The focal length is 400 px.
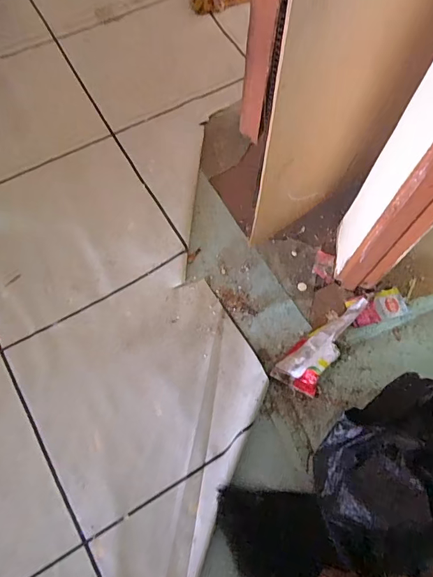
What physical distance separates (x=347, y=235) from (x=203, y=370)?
0.304 meters

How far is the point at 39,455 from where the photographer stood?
0.541 meters

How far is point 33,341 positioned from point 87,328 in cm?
7.9

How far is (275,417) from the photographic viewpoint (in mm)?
560

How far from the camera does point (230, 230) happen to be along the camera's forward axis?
2.221ft

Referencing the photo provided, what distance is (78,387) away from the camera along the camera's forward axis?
0.566 m

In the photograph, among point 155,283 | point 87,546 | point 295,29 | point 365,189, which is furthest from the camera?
point 155,283

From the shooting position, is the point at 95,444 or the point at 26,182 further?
the point at 26,182

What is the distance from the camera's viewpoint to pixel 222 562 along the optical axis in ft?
1.588

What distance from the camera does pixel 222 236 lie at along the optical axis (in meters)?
0.671

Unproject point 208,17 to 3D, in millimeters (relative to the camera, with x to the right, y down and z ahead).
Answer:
(-17, -593, 873)

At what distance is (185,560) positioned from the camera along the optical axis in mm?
496

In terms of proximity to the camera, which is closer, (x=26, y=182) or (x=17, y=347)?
(x=17, y=347)

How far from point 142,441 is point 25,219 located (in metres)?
0.413

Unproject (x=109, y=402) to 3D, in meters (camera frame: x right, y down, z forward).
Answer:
(-0.150, 0.160, 0.559)

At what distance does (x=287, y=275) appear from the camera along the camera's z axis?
64.3 cm

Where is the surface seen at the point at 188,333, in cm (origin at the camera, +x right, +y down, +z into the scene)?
(-4.3, 6.8, 60.7)

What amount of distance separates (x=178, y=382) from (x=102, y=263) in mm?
231

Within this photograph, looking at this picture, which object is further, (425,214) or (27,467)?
(27,467)

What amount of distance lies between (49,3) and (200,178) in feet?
1.839

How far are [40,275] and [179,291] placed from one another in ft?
0.734

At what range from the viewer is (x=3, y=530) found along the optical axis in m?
0.506

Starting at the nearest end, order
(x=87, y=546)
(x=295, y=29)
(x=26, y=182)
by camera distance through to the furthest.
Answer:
(x=295, y=29)
(x=87, y=546)
(x=26, y=182)
